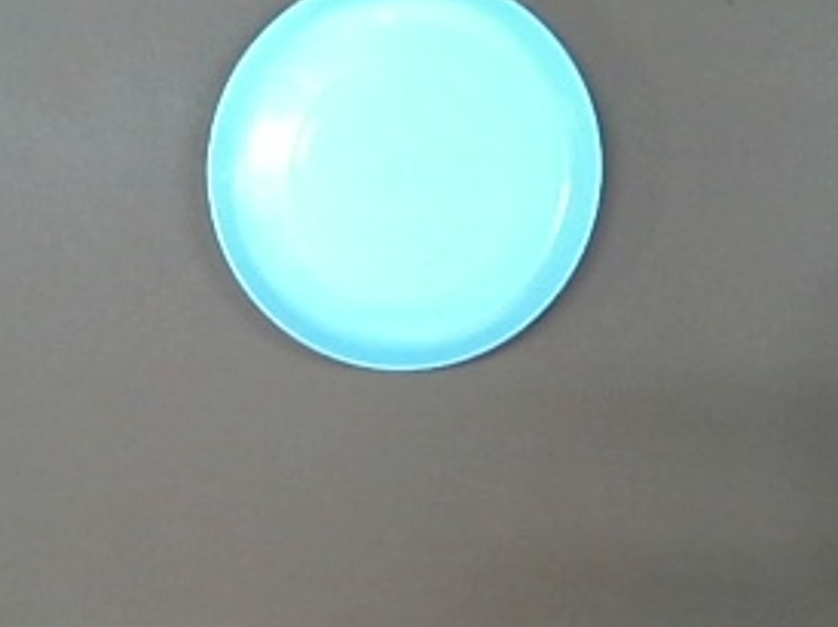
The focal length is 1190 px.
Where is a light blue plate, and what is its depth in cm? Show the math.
Pixel: (405, 136)
Opposite edges: (209, 169), (600, 169)
Apparent span = 600 - 209 = 391 px
Real span ≈ 18.5 cm
Distance from the camera = focal length × real span / apparent span = 1190 × 18.5 / 391 = 56.3 cm
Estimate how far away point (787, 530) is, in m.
0.592
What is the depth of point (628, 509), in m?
0.596
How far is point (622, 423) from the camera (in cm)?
58.9
